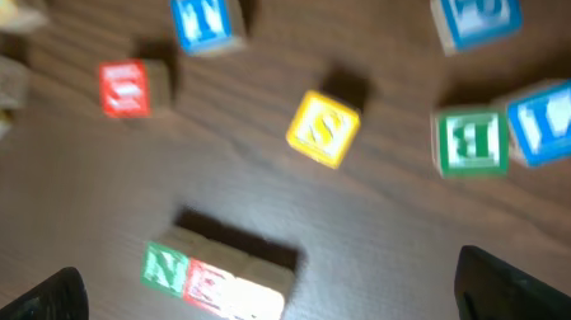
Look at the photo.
Q1. Along the viewing direction, how far away is the yellow cube near (326, 123)?
A: 98.7 centimeters B: 21.4 centimeters C: 45.9 centimeters
A1. B: 21.4 centimeters

Q2. The yellow cube near (326, 123) less wide than 8 centimeters?
A: No B: Yes
A2. B: Yes

